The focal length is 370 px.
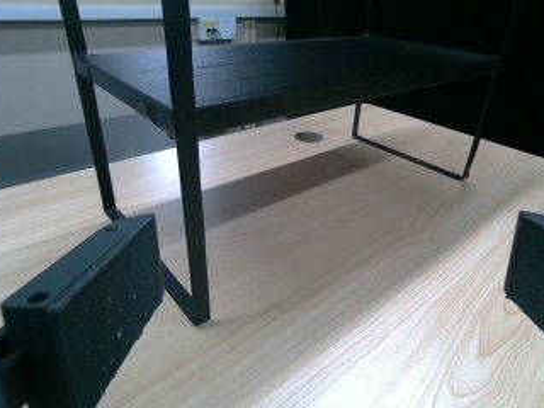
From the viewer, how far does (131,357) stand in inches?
11.71

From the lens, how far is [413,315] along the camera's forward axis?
0.341 metres

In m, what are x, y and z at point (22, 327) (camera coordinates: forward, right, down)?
(0.058, -0.038, 0.019)

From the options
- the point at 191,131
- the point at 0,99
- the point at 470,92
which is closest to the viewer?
the point at 191,131

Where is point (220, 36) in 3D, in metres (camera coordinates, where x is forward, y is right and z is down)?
(1.656, -0.230, -0.749)

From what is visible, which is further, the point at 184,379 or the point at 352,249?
the point at 352,249

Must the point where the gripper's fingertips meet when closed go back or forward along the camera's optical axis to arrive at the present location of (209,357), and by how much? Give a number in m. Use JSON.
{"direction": "forward", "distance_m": 0.187}

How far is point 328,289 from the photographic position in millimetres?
372

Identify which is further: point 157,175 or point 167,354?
point 157,175

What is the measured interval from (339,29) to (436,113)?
0.631 meters

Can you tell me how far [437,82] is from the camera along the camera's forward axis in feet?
1.342

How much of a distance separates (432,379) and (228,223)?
28.5 cm

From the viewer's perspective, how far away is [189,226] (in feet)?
0.842

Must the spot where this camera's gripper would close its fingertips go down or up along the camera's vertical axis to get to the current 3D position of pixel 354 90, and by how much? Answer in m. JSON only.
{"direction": "up", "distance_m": 0.108}

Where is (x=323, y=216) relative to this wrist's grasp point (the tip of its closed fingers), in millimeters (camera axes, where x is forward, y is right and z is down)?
(381, 53, 11)

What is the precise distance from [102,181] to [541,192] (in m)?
0.646

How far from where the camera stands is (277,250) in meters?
0.426

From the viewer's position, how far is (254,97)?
10.04 inches

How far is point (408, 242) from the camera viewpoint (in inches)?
17.64

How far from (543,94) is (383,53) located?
840 millimetres

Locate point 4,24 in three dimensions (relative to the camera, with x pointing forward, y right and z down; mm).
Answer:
(1274, -893, -600)

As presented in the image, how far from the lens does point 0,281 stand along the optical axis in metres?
0.365

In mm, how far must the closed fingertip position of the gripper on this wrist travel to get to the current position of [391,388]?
226

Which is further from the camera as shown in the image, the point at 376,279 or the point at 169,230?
the point at 169,230

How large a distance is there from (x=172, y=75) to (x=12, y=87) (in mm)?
1500

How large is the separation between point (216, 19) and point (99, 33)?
48.1 centimetres

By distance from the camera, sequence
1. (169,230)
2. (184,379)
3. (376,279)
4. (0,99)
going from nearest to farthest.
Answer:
(184,379) → (376,279) → (169,230) → (0,99)
